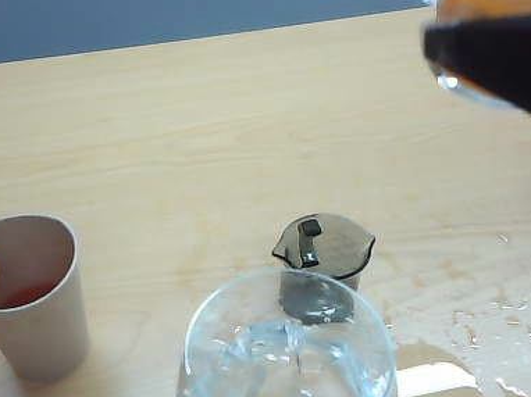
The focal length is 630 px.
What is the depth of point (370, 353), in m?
0.420
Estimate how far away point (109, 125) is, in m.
0.617
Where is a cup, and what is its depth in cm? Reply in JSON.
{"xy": [32, 311], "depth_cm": 35.2}
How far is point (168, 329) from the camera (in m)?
0.445
